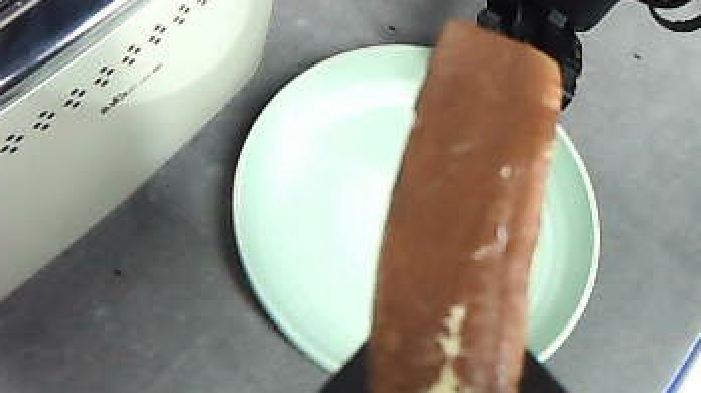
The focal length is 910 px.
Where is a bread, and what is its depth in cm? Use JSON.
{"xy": [462, 222], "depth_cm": 8.7}
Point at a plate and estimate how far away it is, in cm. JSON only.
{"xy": [319, 214], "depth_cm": 49.5}
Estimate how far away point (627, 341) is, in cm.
51.3
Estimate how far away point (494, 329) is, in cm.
8.5
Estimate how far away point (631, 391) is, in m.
0.498
